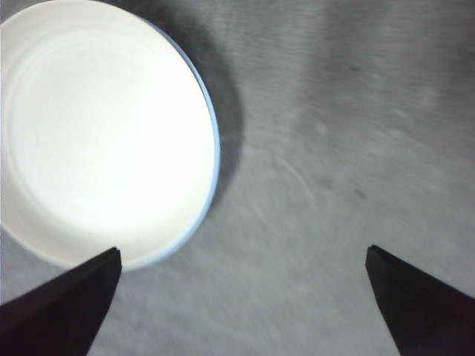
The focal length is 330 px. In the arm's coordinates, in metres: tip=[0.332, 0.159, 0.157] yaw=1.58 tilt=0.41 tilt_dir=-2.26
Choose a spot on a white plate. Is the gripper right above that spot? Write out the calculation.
White plate: pixel (105, 133)
Spot straight below the gripper: (300, 199)
Error right in the image ≈ -0.152 m
Error up in the image ≈ 0.046 m
Image right, in the arm's axes = (cos(yaw), sin(yaw)) = (cos(1.58), sin(1.58)) = (-0.009, 1.000)
Image up, in the arm's axes = (-sin(yaw), cos(yaw)) = (-1.000, -0.009)
Move = error right × image right + error up × image up = -0.152 × (-0.009, 1.000) + 0.046 × (-1.000, -0.009) = (-0.045, -0.152) m
Goal = tip + move = (0.332, 0.159) + (-0.045, -0.152) = (0.287, 0.007) m
Distance to move = √((-0.045)² + (-0.152)²) = 0.159 m
Lined up (within 0.02 m)? 0.159 ≥ 0.02, so no
